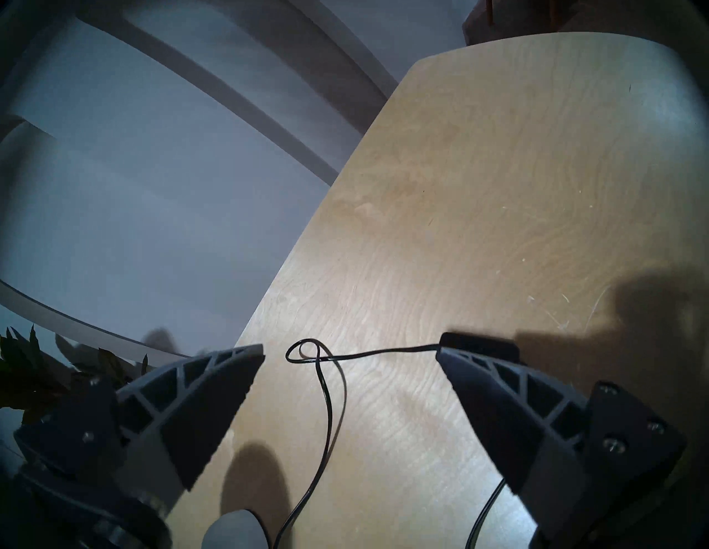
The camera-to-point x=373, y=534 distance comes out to 19.3 cm.
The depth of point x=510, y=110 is 27.1 cm.
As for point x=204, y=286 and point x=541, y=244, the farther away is point x=204, y=286.
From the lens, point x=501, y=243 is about 22.6 cm away.
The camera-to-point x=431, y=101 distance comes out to 38.3 cm.
